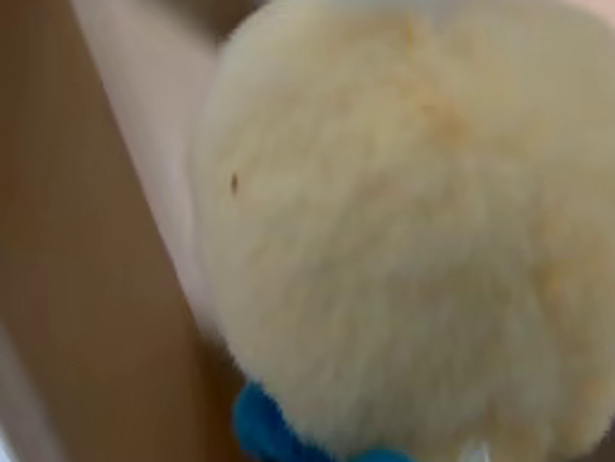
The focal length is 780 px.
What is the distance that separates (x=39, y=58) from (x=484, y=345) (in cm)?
12.4

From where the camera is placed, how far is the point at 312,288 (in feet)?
0.24

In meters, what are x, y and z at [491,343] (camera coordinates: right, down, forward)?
(0.017, 0.010, 0.072)

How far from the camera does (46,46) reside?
16.9 cm

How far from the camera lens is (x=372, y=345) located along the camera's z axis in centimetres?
7.3

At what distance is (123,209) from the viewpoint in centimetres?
19.2

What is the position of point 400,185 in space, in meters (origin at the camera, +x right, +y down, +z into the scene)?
(0.009, -0.004, 0.072)

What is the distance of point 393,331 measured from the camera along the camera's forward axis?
73 millimetres

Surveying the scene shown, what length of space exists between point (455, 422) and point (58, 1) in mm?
147

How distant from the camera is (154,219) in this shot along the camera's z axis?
21.1cm

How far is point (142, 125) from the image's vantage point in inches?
7.95

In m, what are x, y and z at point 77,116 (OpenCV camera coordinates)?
(-0.050, -0.026, 0.177)

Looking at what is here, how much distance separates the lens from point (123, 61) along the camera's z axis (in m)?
0.20

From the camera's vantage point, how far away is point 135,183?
0.666 feet
